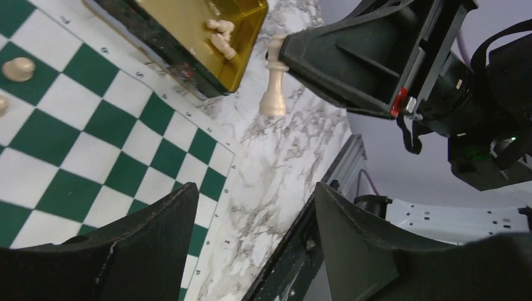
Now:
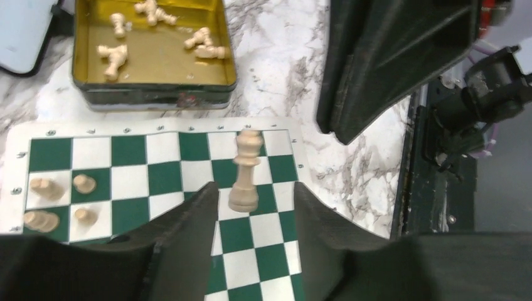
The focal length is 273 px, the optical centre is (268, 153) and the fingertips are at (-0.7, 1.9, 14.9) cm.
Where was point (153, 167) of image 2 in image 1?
[106, 105]
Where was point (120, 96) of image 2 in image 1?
[121, 12]
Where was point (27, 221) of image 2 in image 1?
out of view
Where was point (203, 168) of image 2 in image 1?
[152, 140]
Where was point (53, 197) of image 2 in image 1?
out of view
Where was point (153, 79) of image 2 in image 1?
[165, 25]
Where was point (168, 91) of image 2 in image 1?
[172, 51]
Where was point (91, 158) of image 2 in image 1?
[43, 46]
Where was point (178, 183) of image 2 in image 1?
[122, 139]
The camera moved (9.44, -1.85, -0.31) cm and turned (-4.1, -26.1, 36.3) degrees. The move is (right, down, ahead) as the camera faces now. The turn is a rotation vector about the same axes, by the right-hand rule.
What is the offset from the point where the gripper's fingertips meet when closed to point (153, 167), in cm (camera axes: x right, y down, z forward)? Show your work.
Same point in image 1: (106, 105)
Lens distortion: small
With the camera's turn undone = (106, 105) rotated by (4.1, 26.1, -36.3) degrees = (236, 150)
Parallax in x = 236 − 153 = 83 px
Pixels from centre = 236 − 268 = -32 px
Depth = (focal length × move right − pixels from centre × move ahead) ÷ parallax = (273 × 9.44 − (-32) × (-0.31)) ÷ 83 = (2577.12 − 9.92) ÷ 83 = 2567.2 ÷ 83 = 30.9 cm
Right of the camera ≈ -13.2 cm
Down from the camera ≈ 1.5 cm
From the fingertips = (right, down, depth) − fingertips = (-13.2, 1.5, 30.9) − (-0.7, 1.9, 14.9) = (-12.5, -0.4, 16.0) cm
If I closed now, would that point be between the fingertips? no
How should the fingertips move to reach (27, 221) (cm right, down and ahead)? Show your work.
Same point in image 1: out of view, so can't triangulate
Depth by eye ≈ 22.5 cm
Right of the camera ≈ -20.2 cm
Down from the camera ≈ 5.6 cm
From the fingertips = (right, down, depth) − fingertips = (-20.2, 5.6, 22.5) − (-0.7, 1.9, 14.9) = (-19.5, 3.7, 7.6) cm
If I closed now, would that point be between the fingertips? no
